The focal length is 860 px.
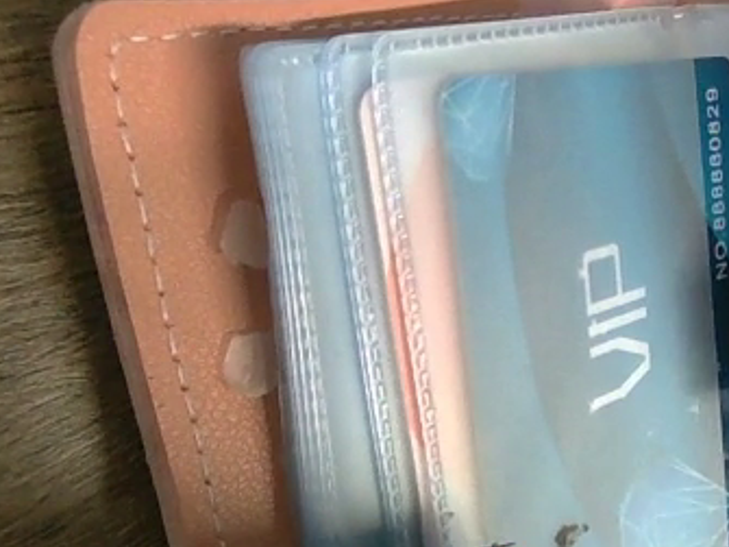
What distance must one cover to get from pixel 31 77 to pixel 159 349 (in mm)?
26

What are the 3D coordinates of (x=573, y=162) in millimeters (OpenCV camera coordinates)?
(25, -13, 99)

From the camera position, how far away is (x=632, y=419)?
0.108 metres

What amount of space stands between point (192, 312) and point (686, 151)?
0.070 meters

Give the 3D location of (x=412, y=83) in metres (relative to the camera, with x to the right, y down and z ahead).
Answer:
(0.005, -0.019, 0.086)

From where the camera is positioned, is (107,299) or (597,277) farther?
(597,277)

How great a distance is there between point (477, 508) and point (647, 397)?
31mm

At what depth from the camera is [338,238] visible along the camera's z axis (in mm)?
83

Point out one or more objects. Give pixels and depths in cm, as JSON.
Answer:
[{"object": "light-blue credit card", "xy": [599, 360], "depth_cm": 10.4}, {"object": "salmon-pink card holder", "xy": [155, 314], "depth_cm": 7.8}]

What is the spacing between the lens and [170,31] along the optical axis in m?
0.078

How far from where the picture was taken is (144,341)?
7.8 centimetres

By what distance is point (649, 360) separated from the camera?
110 mm

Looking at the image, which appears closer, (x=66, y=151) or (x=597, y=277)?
(x=66, y=151)

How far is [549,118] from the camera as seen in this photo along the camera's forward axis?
0.096 m

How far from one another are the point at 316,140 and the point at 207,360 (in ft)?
0.074

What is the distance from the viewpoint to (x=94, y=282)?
0.266 feet

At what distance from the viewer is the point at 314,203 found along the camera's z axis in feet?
0.267
